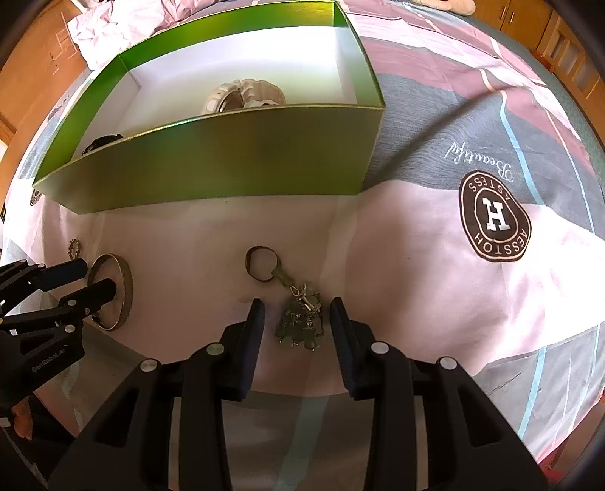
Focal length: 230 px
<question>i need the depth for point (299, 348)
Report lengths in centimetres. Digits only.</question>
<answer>12.1</answer>
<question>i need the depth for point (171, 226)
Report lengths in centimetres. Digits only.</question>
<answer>14.7</answer>
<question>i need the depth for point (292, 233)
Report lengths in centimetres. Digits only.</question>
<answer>14.0</answer>
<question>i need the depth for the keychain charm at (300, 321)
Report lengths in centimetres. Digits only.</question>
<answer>11.9</answer>
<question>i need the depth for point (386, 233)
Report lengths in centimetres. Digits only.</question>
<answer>13.6</answer>
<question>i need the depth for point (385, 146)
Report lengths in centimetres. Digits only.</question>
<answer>15.6</answer>
